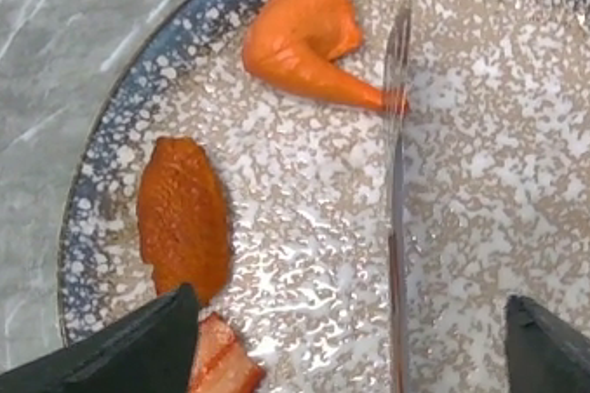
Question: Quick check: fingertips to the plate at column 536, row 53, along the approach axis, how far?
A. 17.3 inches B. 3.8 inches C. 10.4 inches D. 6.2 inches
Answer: D

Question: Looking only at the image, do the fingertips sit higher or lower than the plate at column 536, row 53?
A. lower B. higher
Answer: A

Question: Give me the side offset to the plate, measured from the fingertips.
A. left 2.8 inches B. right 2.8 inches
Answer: B

